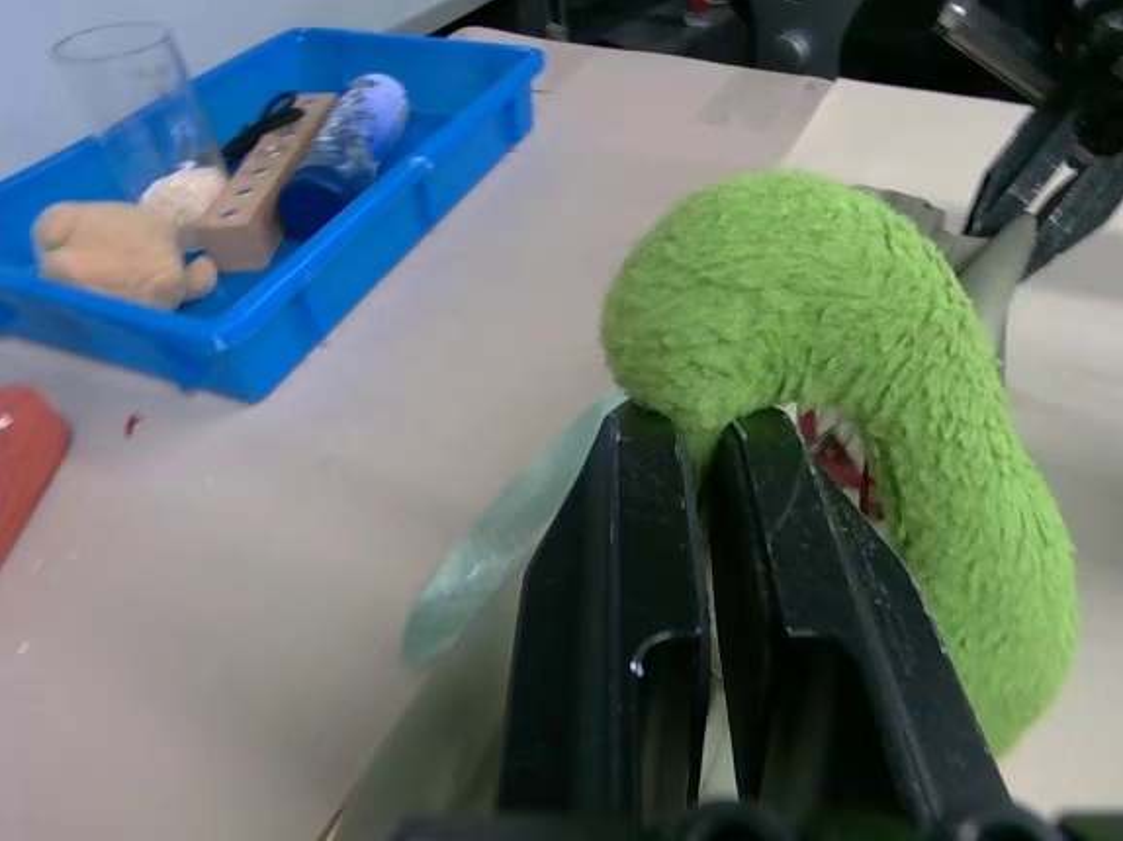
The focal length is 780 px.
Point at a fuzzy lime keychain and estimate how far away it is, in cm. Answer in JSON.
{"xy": [859, 354], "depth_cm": 9.1}
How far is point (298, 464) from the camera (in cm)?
36.5
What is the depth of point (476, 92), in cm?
59.7
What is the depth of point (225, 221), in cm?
45.4
